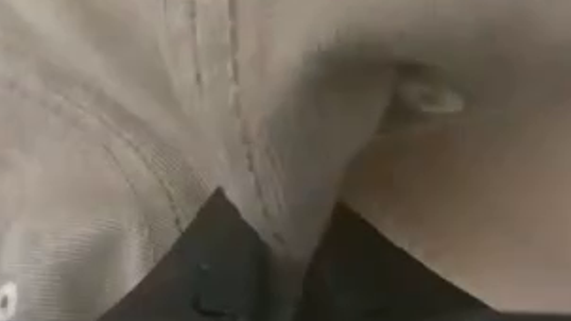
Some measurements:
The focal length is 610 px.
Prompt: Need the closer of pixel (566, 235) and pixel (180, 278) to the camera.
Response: Pixel (180, 278).

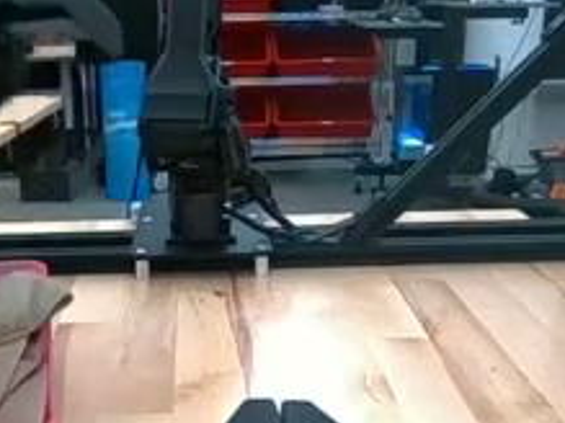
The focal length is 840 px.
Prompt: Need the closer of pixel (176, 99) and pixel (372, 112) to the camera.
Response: Pixel (176, 99).

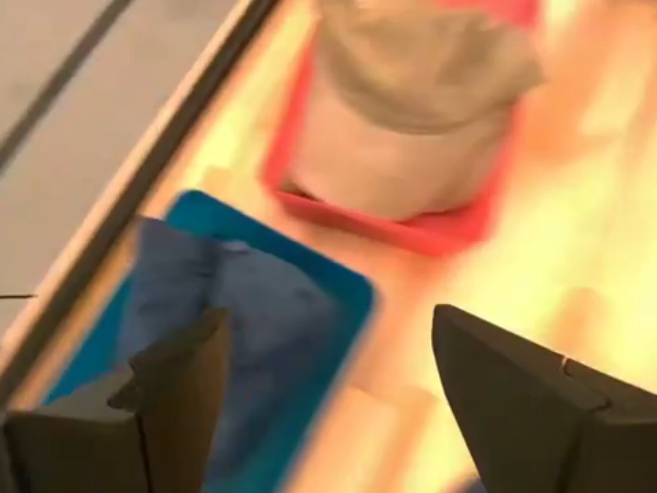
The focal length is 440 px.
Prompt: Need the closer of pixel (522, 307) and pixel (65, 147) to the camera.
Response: Pixel (522, 307).

